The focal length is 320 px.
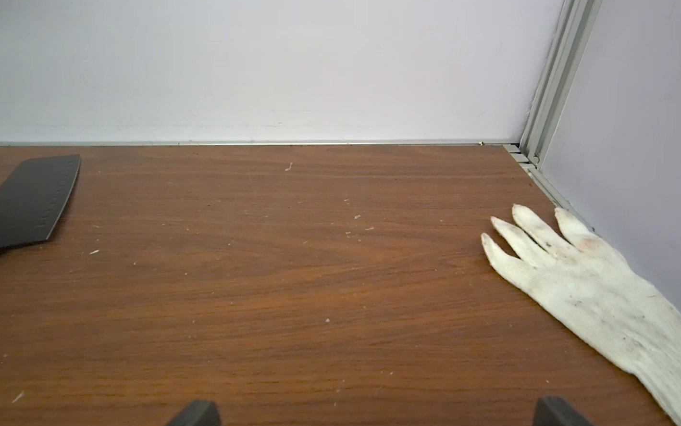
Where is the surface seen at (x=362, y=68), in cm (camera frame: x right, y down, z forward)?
(3.1, -17.8, 43.1)

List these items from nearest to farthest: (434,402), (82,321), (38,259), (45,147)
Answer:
(434,402) < (82,321) < (38,259) < (45,147)

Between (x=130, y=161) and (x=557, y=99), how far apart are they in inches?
23.93

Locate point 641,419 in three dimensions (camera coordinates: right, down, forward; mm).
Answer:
(185, 118, 182)

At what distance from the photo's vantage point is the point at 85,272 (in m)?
0.282

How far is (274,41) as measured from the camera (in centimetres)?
41.2

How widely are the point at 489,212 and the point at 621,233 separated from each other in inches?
6.83

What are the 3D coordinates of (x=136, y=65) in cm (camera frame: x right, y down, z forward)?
(-24.9, -16.9, 42.0)

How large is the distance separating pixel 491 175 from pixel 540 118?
16.2cm

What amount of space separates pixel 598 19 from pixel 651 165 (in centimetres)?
20.0

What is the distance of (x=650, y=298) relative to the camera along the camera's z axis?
246 millimetres

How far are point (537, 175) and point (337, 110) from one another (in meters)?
0.311

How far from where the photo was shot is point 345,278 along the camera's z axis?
0.900ft

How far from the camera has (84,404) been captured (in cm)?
19.8

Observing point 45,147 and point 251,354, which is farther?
point 45,147

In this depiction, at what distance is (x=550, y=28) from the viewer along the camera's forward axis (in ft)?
1.359

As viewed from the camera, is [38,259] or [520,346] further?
[38,259]

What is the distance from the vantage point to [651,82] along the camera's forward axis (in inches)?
13.06

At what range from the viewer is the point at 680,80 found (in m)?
0.302

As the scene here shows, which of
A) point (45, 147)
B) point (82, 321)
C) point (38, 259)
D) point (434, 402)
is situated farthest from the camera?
point (45, 147)

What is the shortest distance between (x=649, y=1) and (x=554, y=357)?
0.382 m

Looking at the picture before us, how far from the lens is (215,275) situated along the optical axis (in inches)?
10.95

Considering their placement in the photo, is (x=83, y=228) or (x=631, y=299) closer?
(x=631, y=299)
